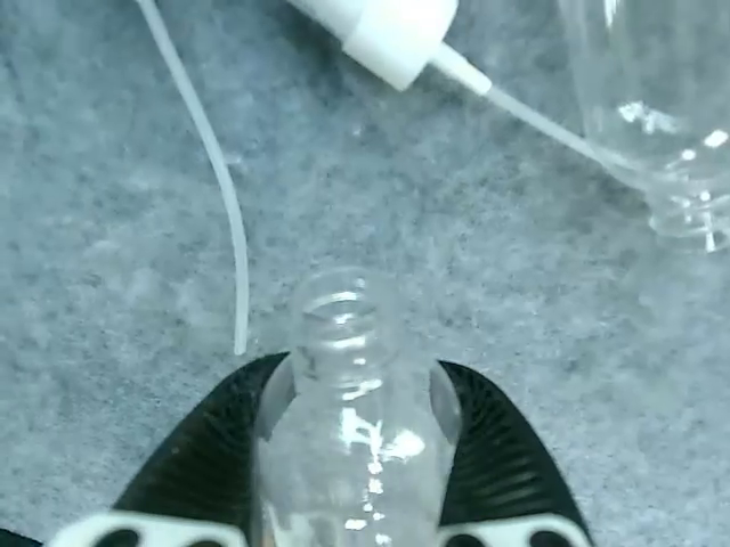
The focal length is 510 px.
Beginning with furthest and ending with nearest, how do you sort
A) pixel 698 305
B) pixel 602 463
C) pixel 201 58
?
pixel 602 463 → pixel 698 305 → pixel 201 58

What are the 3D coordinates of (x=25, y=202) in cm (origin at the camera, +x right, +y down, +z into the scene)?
(-10.1, -2.0, 14.7)

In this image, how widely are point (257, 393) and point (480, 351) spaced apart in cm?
8.1

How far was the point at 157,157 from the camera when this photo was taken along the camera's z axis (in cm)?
14.1

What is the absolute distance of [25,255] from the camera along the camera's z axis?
0.505 ft

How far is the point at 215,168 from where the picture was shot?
0.464 feet

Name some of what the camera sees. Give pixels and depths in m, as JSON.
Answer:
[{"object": "bottle", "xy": [656, 101], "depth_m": 0.130}, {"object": "loose tube", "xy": [220, 169], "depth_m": 0.141}]

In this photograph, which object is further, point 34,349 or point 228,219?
point 34,349

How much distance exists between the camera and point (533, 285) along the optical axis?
153mm

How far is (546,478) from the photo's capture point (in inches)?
3.37

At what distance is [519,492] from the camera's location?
0.274 feet

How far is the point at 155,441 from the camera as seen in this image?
183 mm

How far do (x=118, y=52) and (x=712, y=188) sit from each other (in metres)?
0.159

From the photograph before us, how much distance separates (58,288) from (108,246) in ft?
0.078

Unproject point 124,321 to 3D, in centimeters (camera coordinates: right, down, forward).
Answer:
(-8.0, 1.5, 16.2)

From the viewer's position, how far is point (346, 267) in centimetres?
15.2

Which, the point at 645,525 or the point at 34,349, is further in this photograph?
the point at 645,525

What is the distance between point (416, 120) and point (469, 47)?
0.021 metres
